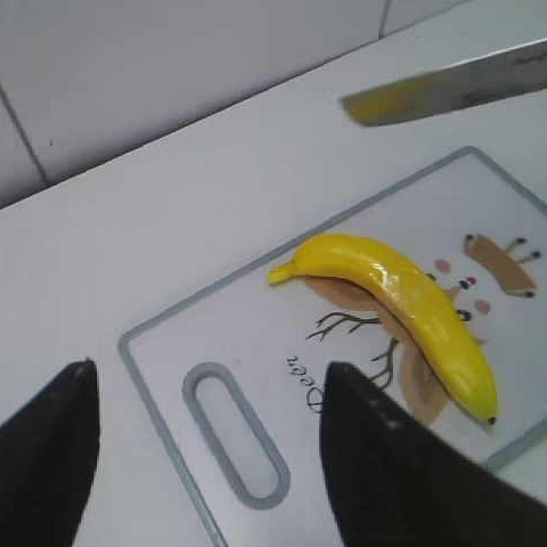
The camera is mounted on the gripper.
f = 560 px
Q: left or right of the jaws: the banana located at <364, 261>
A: right
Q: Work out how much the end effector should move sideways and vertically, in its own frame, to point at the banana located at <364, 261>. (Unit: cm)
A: right 12.2 cm and down 8.1 cm
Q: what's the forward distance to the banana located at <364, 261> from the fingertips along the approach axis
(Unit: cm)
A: ~30.1 cm
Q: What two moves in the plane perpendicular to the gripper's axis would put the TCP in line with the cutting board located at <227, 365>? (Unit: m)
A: right 0.018 m and down 0.158 m
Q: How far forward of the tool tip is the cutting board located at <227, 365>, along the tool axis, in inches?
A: ~10.9 in
